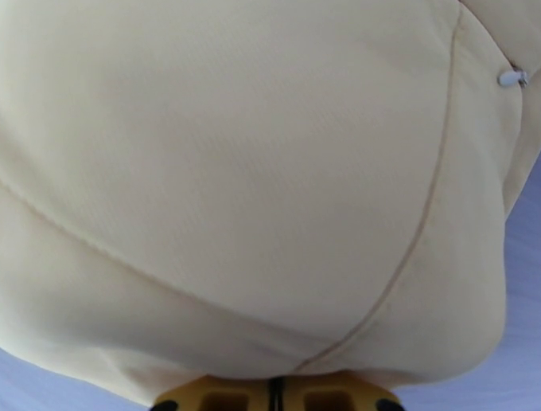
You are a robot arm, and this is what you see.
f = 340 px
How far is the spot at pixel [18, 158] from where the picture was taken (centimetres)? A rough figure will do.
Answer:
~6 cm
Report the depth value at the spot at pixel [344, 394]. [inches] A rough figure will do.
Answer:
~3 in
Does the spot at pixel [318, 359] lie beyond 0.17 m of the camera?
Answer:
No
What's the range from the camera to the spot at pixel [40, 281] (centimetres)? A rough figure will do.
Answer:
~6 cm
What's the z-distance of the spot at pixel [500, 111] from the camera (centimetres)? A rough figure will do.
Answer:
~7 cm
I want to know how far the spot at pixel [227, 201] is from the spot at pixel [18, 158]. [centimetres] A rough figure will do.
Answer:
~5 cm
